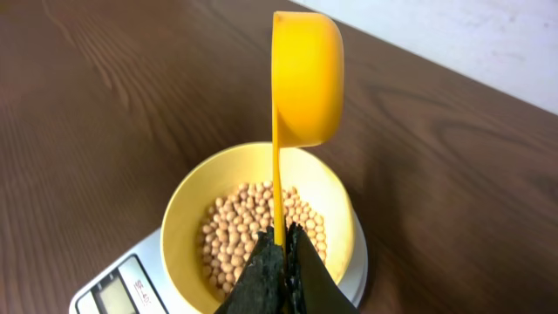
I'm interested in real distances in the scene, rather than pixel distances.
spatial distance the spot at x=171, y=131 to the spot at x=388, y=111: 260 millimetres
range offset the spot at x=388, y=111 behind the spot at x=177, y=194: 144 millimetres
farther object (the spot at x=178, y=257 | the spot at x=208, y=150): the spot at x=208, y=150
the spot at x=430, y=140 camera range: 304 millimetres
camera depth of the spot at x=513, y=26: 299 millimetres
